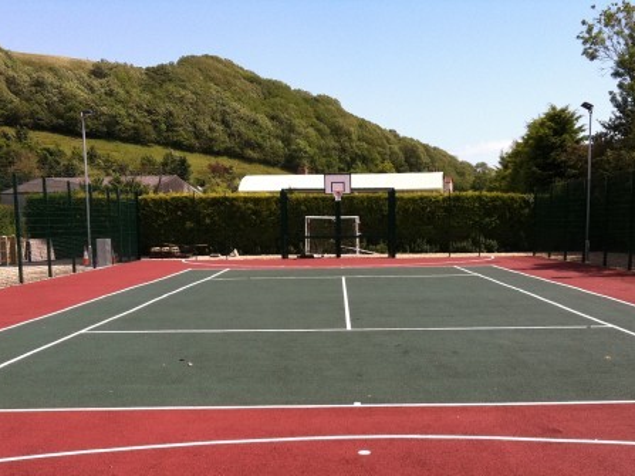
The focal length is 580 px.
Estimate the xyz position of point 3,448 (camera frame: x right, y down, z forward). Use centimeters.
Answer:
(-272, 183, 525)

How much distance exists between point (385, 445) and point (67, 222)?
19.7m

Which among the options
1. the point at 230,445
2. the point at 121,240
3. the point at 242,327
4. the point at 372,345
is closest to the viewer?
the point at 230,445

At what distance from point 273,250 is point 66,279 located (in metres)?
11.8

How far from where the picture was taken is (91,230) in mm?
24036

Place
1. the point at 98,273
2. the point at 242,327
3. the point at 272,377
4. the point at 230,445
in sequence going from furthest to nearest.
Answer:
1. the point at 98,273
2. the point at 242,327
3. the point at 272,377
4. the point at 230,445

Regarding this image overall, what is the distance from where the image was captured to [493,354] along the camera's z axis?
7.98m

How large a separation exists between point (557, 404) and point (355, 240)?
23.7 meters

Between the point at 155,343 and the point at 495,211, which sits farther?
the point at 495,211

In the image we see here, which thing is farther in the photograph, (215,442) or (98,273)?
(98,273)

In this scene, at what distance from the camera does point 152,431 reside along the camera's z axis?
18.1 feet

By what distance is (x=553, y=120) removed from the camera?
3954 centimetres

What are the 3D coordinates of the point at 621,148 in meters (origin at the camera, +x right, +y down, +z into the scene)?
(18.48, -5.45, 33.88)

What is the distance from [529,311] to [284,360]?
5812 mm

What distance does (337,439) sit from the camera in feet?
16.9

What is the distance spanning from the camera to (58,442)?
533 cm

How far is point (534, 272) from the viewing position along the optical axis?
19.7 m

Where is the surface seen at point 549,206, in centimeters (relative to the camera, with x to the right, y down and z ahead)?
(1093, -148, 2656)

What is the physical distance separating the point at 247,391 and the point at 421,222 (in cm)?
2405

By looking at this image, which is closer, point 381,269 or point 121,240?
point 381,269

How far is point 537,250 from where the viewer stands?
93.0ft

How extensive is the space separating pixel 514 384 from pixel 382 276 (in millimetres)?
12514

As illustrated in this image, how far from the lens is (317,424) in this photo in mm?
5543
